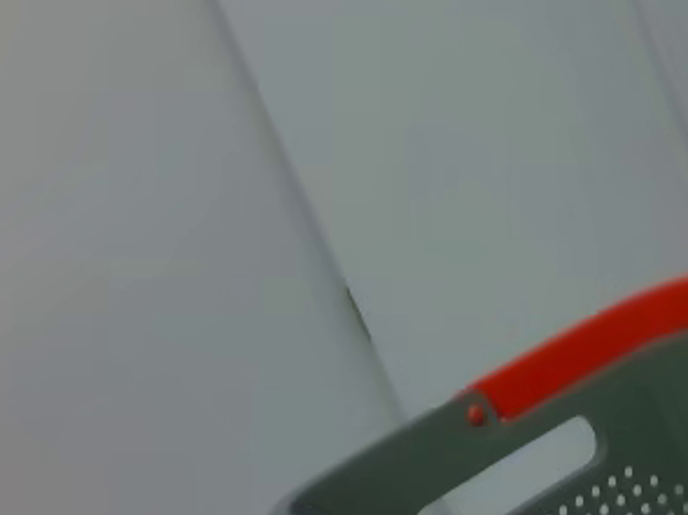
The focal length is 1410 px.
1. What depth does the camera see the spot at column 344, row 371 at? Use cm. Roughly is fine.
104 centimetres
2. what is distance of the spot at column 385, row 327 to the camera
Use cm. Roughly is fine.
102 centimetres
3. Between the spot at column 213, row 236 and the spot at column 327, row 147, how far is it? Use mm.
105 millimetres
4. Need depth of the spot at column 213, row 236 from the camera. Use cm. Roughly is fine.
101 centimetres
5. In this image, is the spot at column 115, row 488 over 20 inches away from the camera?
Yes
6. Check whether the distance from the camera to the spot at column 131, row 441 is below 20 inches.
No
